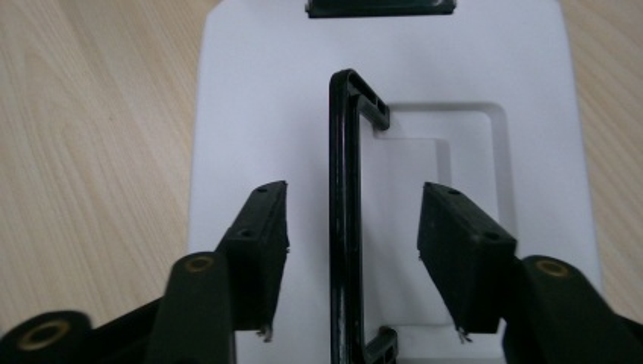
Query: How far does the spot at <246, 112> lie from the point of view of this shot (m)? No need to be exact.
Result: 0.15 m.
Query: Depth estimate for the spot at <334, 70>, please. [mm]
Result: 151 mm.
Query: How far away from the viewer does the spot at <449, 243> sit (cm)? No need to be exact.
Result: 8 cm.
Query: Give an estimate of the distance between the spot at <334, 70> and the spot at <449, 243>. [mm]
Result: 100 mm.
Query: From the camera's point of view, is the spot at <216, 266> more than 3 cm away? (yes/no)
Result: Yes.
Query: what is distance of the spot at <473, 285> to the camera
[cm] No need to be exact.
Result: 7 cm.
